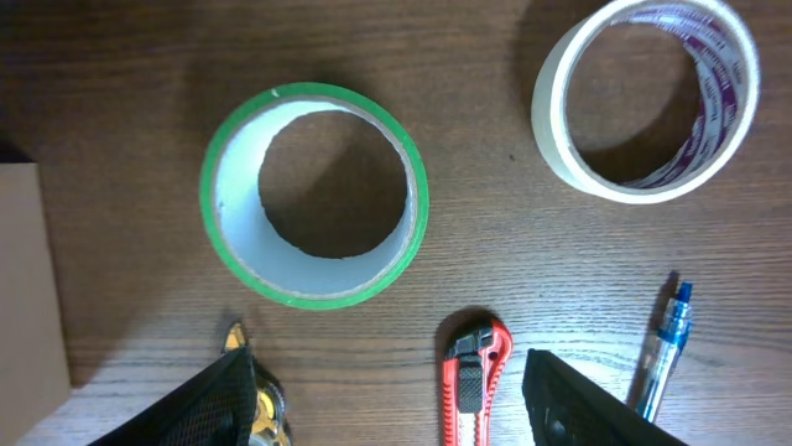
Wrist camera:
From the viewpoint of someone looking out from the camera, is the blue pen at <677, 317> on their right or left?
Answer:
Right.
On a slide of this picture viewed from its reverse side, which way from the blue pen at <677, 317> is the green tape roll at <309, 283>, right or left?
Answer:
Right.
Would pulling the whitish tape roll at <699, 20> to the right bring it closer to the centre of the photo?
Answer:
No.
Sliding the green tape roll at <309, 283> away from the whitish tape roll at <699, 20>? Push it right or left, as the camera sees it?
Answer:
Left.
